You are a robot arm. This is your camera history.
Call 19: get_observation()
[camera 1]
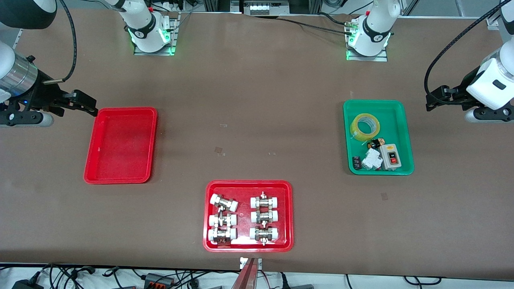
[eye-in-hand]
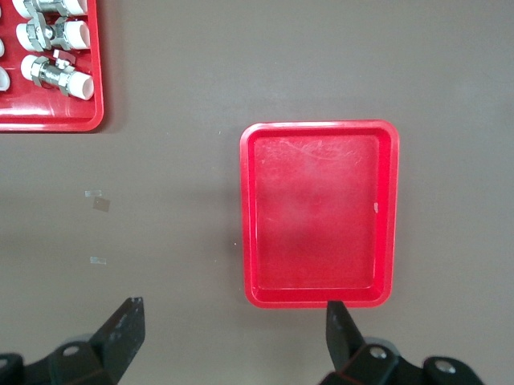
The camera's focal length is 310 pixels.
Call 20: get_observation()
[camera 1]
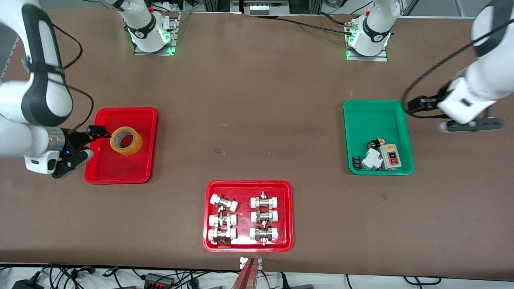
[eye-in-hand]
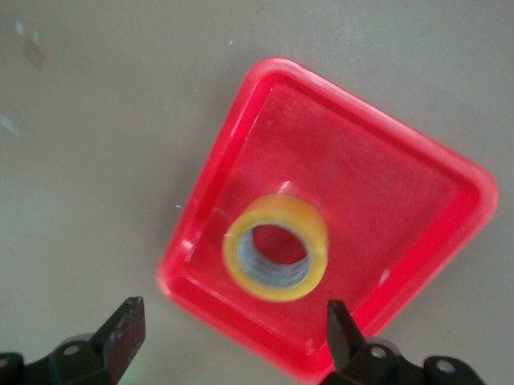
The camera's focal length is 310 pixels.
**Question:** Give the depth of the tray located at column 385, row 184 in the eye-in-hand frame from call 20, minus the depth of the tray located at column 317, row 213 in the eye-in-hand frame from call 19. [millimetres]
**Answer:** -238 mm

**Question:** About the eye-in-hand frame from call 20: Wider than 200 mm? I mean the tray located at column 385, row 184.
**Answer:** Yep

